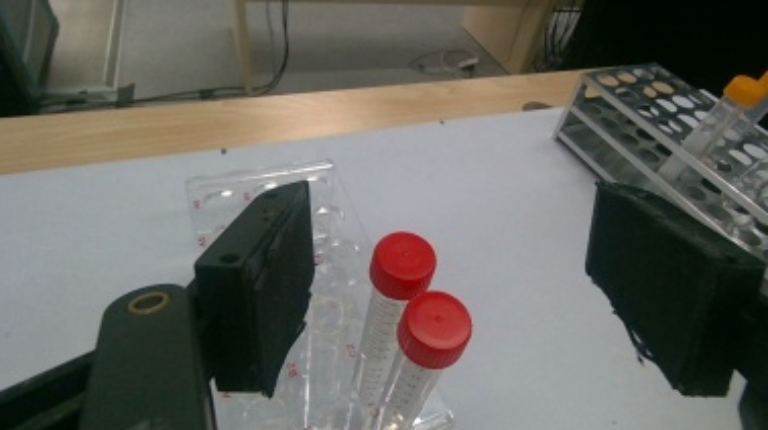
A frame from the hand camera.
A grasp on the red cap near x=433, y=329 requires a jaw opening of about 2.0 centimeters.
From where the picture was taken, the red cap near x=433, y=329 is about 12.7 centimeters away.
